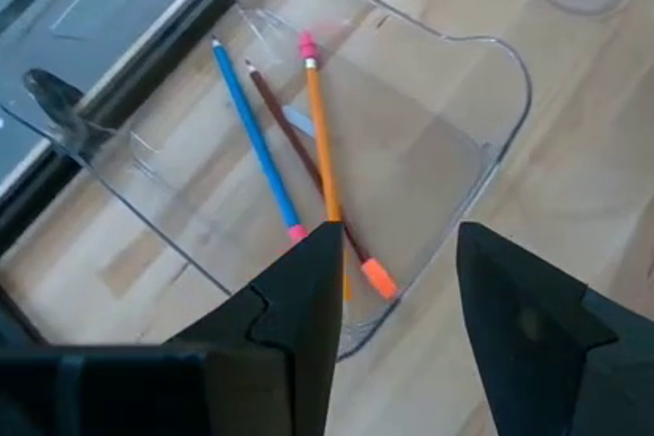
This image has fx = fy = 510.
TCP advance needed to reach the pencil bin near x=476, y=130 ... 225 millimetres
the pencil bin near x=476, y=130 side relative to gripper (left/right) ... right
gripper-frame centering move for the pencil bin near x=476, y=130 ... 63 millimetres right; 41 millimetres down
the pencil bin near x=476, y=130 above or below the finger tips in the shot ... above
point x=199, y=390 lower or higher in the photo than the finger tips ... lower
